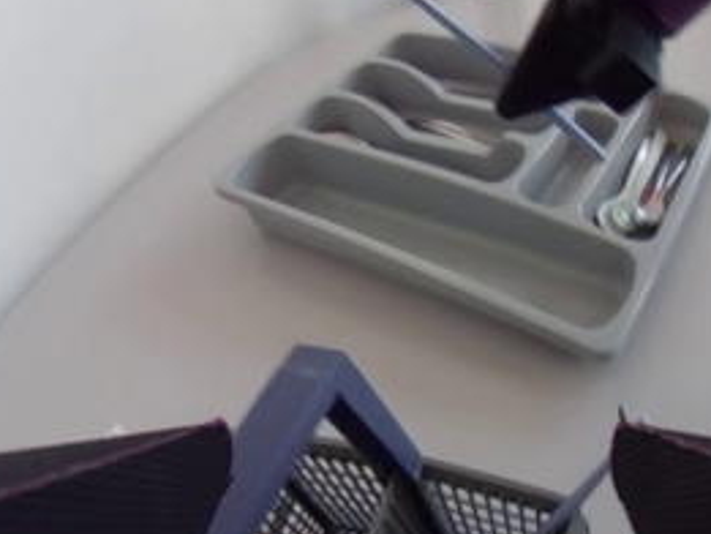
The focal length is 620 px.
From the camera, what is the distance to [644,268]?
36.7 cm

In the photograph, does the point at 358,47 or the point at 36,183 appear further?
the point at 358,47

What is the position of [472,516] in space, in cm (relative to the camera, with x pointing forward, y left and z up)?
(24.6, -4.9, -10.7)

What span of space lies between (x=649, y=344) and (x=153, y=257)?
0.449 meters

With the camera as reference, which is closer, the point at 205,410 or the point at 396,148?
the point at 205,410

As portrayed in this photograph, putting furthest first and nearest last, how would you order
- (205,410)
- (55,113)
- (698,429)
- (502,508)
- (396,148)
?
(55,113), (396,148), (205,410), (698,429), (502,508)

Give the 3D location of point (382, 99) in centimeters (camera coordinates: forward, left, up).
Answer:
(62.8, -2.7, 17.5)

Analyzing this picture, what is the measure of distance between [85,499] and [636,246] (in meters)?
0.385

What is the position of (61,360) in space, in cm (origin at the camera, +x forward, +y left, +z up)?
(52.3, 27.4, -8.5)

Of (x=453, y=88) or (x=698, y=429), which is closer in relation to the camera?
(x=698, y=429)

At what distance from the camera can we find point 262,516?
138mm

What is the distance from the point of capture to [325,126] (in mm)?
589

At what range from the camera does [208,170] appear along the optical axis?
66.5 centimetres

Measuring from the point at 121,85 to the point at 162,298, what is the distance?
29.6cm

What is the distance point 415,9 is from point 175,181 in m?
0.421

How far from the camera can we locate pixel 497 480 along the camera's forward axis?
8.72 inches

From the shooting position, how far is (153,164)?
713 millimetres

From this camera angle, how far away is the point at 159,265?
0.573 metres

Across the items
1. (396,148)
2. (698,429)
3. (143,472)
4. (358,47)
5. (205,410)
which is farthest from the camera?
(358,47)

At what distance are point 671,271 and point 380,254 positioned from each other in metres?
0.209

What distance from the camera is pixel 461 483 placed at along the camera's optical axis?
0.230 m

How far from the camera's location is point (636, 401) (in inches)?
13.50
